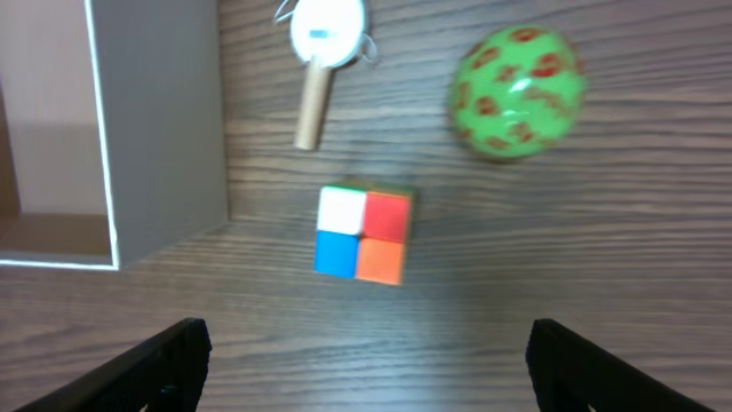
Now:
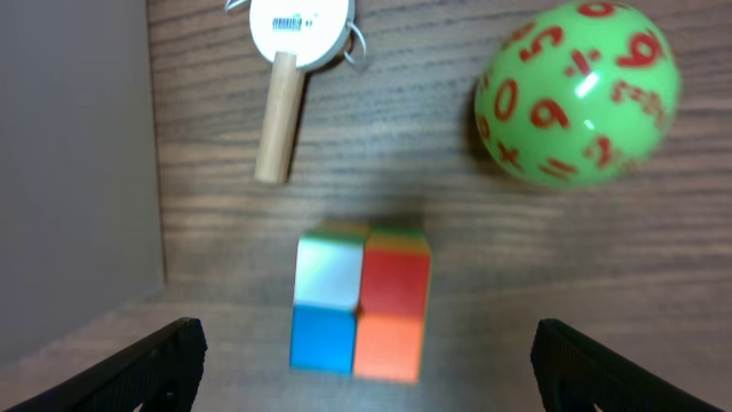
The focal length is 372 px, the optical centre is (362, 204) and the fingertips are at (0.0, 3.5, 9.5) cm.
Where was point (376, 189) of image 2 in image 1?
[381, 155]
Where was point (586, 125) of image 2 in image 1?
[510, 114]
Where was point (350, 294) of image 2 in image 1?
[355, 226]
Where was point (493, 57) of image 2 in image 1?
[459, 64]
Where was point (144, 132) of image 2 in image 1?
[213, 112]
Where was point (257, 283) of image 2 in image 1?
[294, 222]
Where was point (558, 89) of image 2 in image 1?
[494, 90]
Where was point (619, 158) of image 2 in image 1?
[537, 136]
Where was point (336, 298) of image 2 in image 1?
[346, 229]
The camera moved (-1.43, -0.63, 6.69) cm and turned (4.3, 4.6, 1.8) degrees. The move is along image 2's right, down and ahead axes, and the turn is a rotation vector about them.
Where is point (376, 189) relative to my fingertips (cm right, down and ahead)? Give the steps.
Same point in image 1: (381, 155)
Lens distortion: small
Corrected for the turn = (381, 155) rotated by (-4.3, -4.6, -1.8) degrees = (350, 183)
Parallax in x = 350 - 376 = -26 px
Pixels from centre = 350 - 362 = -12 px
Depth = (focal length * move right - pixels from centre * move ahead) / parallax = (372 * (-1.43) - (-12) * 6.69) / (-26) = (-531.96 - (-80.28)) / (-26) = -451.68 / (-26) = 17.4 cm
Right of the camera = (x - centre x) * depth / focal length = (376 - 362) * 17.4 / 372 = 0.7 cm
Down from the camera = (y - centre y) * depth / focal length = (189 - 204) * 17.4 / 372 = -0.7 cm
Offset = (right, down, depth) - fingertips = (0.7, -0.7, 17.4) - (0.0, 3.5, 9.5) = (0.7, -4.2, 7.9) cm
Between the fingers? no
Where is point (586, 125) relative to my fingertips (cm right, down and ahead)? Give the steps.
Same point in image 1: (510, 114)
Lens distortion: small
Corrected for the turn = (510, 114) rotated by (-4.3, -4.6, -1.8) degrees = (472, 141)
Parallax in x = 472 - 586 = -114 px
Pixels from centre = 472 - 362 = 110 px
Depth = (focal length * move right - pixels from centre * move ahead) / parallax = (372 * (-1.43) - 110 * 6.69) / (-114) = (-531.96 - 735.9) / (-114) = -1267.86 / (-114) = 11.1 cm
Right of the camera = (x - centre x) * depth / focal length = (586 - 362) * 11.1 / 372 = 6.7 cm
Down from the camera = (y - centre y) * depth / focal length = (125 - 204) * 11.1 / 372 = -2.4 cm
Offset = (right, down, depth) - fingertips = (6.7, -2.4, 11.1) - (0.0, 3.5, 9.5) = (6.7, -5.9, 1.6) cm
Between the fingers? no
